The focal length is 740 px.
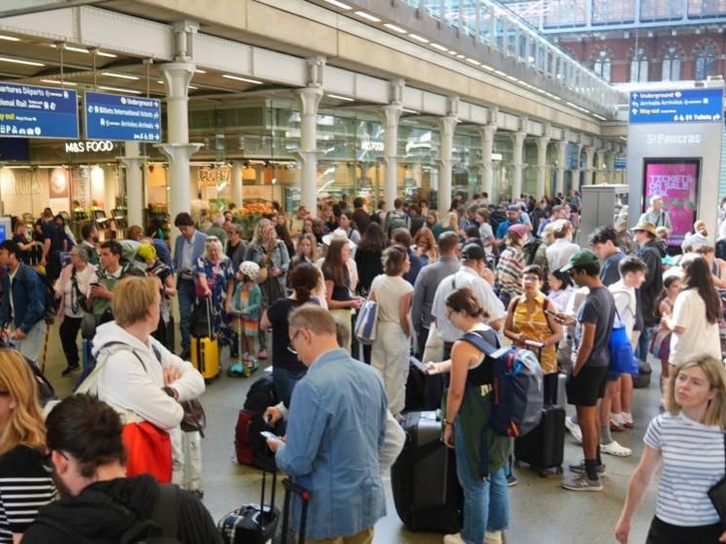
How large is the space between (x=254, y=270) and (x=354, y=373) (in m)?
5.33

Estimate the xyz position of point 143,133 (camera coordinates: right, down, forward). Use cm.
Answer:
(-321, -204, 1094)

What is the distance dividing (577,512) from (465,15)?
17343mm

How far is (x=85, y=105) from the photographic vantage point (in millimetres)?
10013

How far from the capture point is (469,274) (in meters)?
6.25

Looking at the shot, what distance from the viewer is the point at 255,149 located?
59.6ft

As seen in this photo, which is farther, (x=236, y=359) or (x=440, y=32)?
(x=440, y=32)

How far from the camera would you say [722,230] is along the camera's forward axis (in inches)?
570

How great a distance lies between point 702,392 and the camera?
3.17 metres

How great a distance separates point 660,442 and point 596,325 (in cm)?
212

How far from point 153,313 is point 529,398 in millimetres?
2078

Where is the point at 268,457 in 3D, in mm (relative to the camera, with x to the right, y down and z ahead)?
(-489, 967, 3880)

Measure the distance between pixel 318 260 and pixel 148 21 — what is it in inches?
174

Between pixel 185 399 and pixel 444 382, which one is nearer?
pixel 185 399

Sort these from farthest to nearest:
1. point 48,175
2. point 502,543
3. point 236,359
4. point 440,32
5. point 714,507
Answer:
point 48,175
point 440,32
point 236,359
point 502,543
point 714,507

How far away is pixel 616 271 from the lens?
305 inches

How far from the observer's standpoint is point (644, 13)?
62480mm

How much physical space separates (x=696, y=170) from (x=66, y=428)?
1424 cm

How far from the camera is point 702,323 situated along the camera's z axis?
18.4 feet

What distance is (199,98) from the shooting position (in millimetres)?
18066

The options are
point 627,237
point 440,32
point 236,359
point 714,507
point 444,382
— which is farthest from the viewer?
point 440,32

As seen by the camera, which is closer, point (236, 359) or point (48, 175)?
point (236, 359)

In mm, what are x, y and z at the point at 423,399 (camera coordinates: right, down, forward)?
(552, 1169, 6799)
